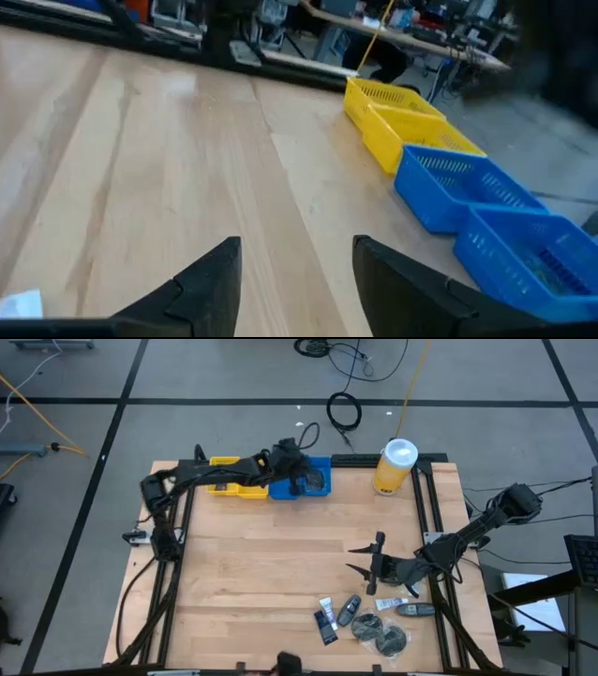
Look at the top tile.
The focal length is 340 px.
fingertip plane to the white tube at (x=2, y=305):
0.063 meters
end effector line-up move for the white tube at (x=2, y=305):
Left 0.163 meters, then down 0.076 meters
